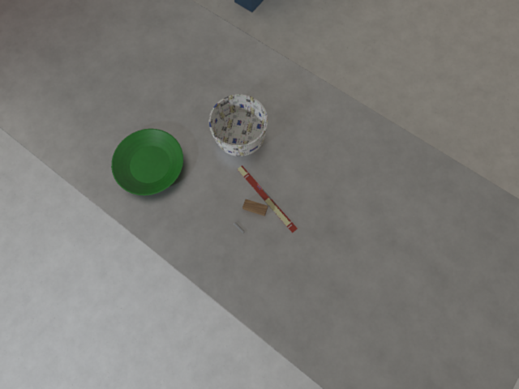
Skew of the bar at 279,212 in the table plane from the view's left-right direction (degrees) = 51°
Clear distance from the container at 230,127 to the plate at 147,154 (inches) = 3.2in
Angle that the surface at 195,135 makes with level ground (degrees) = 0°
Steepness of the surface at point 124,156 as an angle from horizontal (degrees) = 30°
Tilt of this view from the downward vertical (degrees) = 18°
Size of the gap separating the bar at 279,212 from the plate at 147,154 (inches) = 5.1in
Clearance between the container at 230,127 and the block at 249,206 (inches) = 4.4in
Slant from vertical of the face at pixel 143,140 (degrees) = 60°
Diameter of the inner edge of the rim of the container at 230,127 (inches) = 5.1in
